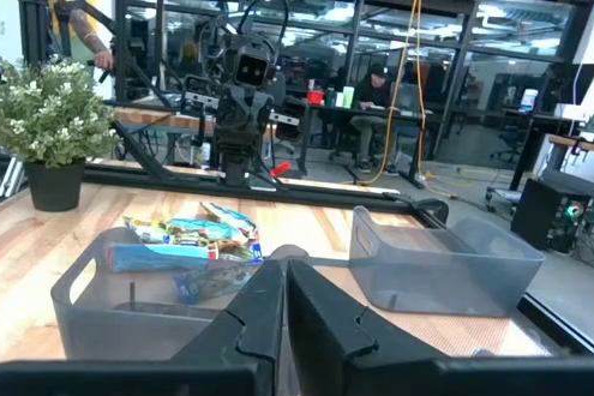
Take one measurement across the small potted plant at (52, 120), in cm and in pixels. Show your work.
Real size ≈ 14.6 cm
Edges: (16, 157), (92, 82)
Size in pixels = √((92 - 16)² + (157 - 82)²) = 107 px
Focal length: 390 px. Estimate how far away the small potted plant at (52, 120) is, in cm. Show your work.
Distance from the camera = focal length · real size / size in pixels = 390 · 14.6 / 107 = 53.2 cm
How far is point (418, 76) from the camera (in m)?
4.44
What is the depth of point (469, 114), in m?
4.73
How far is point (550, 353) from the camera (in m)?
0.40
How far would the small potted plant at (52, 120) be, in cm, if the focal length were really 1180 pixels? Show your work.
Distance from the camera = focal length · real size / size in pixels = 1180 · 14.6 / 107 = 161.0 cm
